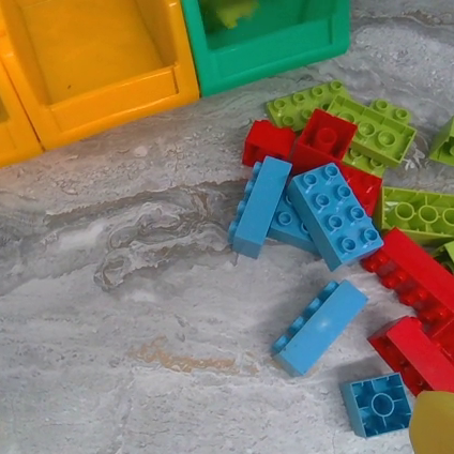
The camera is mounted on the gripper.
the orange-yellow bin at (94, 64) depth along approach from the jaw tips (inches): 13
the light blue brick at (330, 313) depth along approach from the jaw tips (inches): 6
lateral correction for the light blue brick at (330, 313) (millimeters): 79 right
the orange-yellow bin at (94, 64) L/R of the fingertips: left
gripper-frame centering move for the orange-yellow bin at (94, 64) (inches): 4 left / 3 up
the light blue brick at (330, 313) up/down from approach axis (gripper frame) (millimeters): 69 down
